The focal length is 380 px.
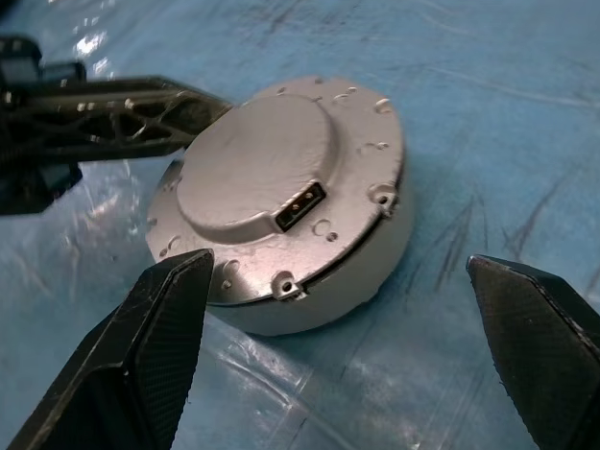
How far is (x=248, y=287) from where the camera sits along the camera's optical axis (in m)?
0.099

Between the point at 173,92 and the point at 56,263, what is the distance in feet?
0.415

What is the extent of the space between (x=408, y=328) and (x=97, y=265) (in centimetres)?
14.9

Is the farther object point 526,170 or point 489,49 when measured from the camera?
point 489,49

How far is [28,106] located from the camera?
0.400 feet

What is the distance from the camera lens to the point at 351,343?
0.124 m

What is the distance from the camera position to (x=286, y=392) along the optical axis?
0.122m

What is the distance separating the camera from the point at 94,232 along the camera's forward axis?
0.199 m

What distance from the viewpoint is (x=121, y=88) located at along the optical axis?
127mm

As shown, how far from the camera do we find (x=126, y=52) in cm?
32.1

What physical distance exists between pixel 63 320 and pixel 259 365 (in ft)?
0.341

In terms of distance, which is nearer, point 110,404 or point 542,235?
point 110,404

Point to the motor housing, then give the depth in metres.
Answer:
[324, 299], 0.105 metres

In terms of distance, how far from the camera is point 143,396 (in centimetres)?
6.1

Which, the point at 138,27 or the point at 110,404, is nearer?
the point at 110,404

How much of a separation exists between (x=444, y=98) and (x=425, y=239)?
74mm

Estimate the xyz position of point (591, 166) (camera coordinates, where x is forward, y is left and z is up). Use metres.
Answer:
(0.131, -0.100, 0.020)

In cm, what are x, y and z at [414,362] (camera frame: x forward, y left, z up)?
(11.5, -3.4, -4.1)
